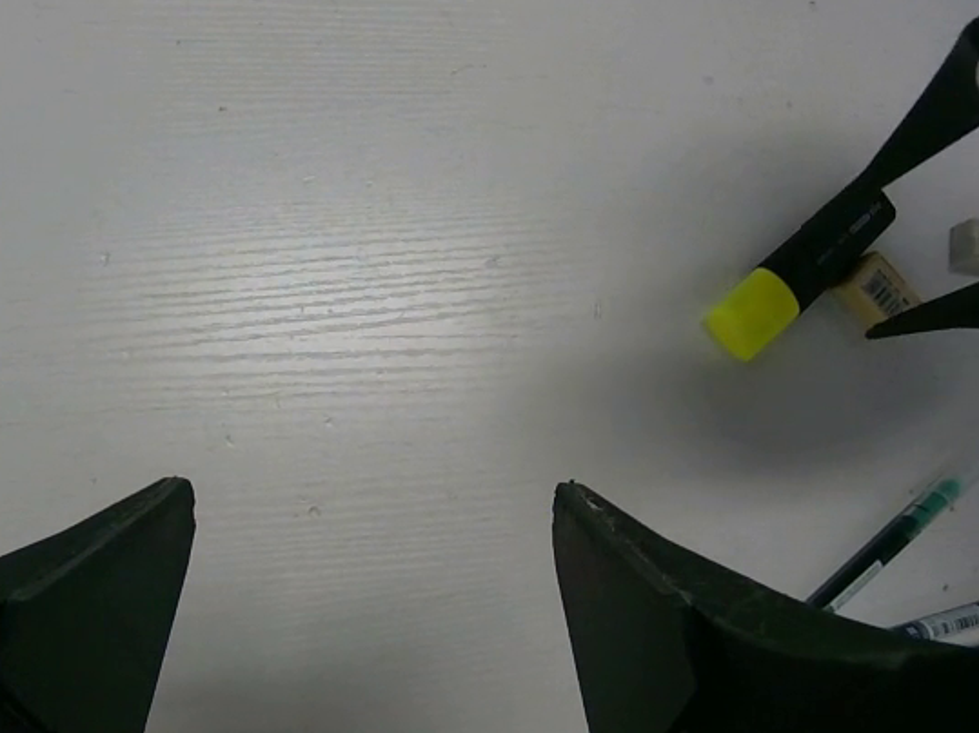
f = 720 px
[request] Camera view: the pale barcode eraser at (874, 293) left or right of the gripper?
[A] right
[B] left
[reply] [A] right
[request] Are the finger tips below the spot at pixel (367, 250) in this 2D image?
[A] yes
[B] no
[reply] [A] yes
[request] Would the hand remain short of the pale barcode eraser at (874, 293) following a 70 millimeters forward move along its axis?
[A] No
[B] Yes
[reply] [B] Yes
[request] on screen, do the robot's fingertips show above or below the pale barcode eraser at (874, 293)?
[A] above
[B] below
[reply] [B] below
